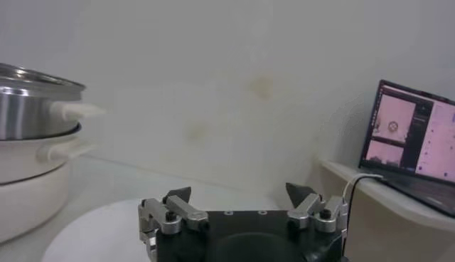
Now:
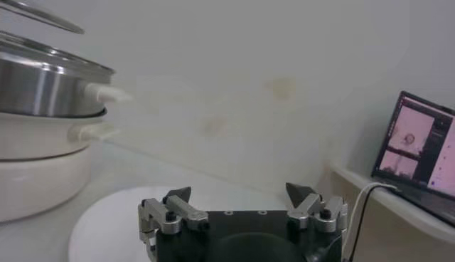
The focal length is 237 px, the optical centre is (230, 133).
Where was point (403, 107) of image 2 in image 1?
[383, 96]
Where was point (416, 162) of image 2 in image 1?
[401, 149]
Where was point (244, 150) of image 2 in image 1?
[231, 153]
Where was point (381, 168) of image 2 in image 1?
[367, 158]
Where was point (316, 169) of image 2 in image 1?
[305, 166]
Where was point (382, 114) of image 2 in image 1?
[365, 104]
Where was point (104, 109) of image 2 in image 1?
[78, 125]
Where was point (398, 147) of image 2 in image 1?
[382, 135]
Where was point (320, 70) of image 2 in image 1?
[298, 67]
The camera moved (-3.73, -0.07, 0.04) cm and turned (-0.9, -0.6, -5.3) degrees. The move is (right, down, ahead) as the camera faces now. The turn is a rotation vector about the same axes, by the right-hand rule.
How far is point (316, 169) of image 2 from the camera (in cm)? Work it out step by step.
Same point in image 1: (305, 166)
Lens distortion: small
With the camera's turn undone = (305, 166) rotated by (0.9, 0.6, 5.3) degrees = (304, 169)
Shift in x = 304 - 316 = -12 px
Pixels from centre = 304 - 230 = 74 px
Depth = (focal length * move right - pixels from centre * move ahead) / shift = (237 * (-3.73) - 74 * 0.04) / (-12) = (-884.01 - 2.96) / (-12) = -886.97 / (-12) = 73.9 cm
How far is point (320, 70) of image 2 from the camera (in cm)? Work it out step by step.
Same point in image 1: (298, 67)
Lens distortion: small
With the camera's turn undone = (298, 67) rotated by (0.9, 0.6, 5.3) degrees = (307, 69)
Shift in x = 307 - 320 = -13 px
Pixels from centre = 307 - 230 = 77 px
Depth = (focal length * move right - pixels from centre * move ahead) / shift = (237 * (-3.73) - 77 * 0.04) / (-13) = (-884.01 - 3.08) / (-13) = -887.09 / (-13) = 68.2 cm
